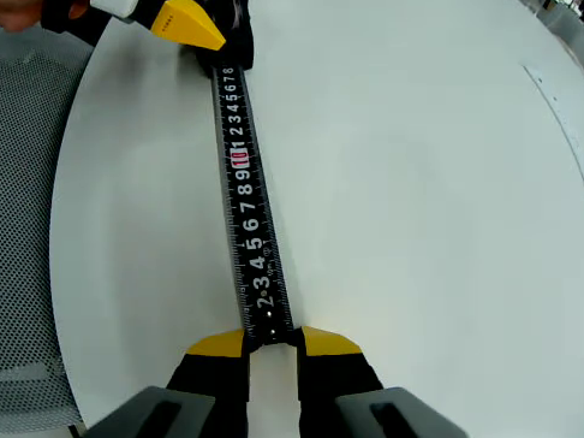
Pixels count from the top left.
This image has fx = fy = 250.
Query: Check whether the width of the tape measure is under 4.3 cm.
Result: yes
